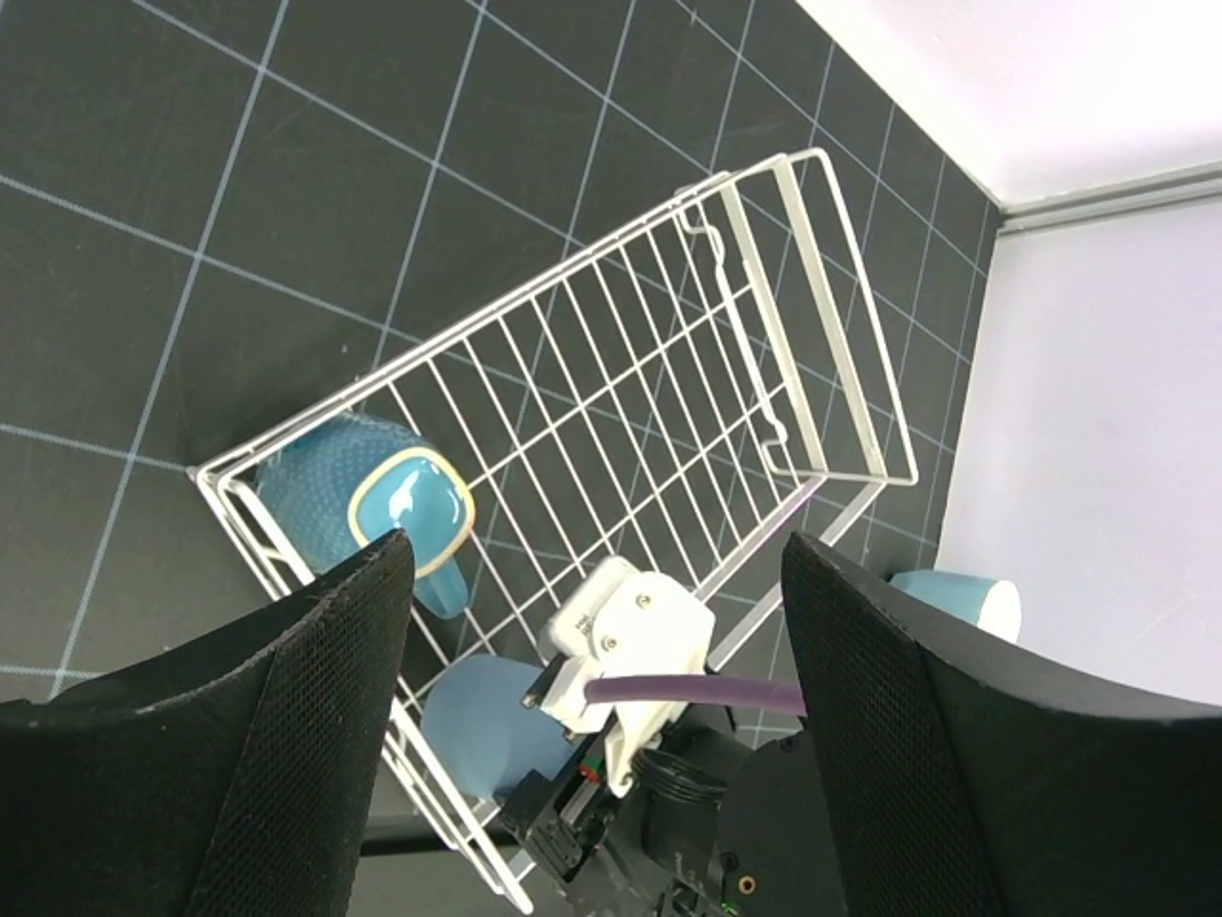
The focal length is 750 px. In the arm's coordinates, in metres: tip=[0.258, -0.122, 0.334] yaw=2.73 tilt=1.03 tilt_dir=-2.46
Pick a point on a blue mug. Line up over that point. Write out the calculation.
Blue mug: pixel (371, 509)
Going straight down, the gripper lands at: (301, 502)
Gap right in the image ≈ 0.018 m
Gap up in the image ≈ -0.002 m
Image right, in the arm's axes = (cos(yaw), sin(yaw)) = (cos(2.73), sin(2.73)) = (-0.916, 0.400)
Image up, in the arm's axes = (-sin(yaw), cos(yaw)) = (-0.400, -0.916)
Move = gap right × image right + gap up × image up = 0.018 × (-0.916, 0.400) + (-0.002) × (-0.400, -0.916) = (-0.016, 0.009) m
Target = tip + move = (0.258, -0.122) + (-0.016, 0.009) = (0.242, -0.113) m
Length of the move = √((-0.016)² + 0.009²) = 0.018 m
Lined up to begin with (within 0.02 m)? 0.018 < 0.02, so yes
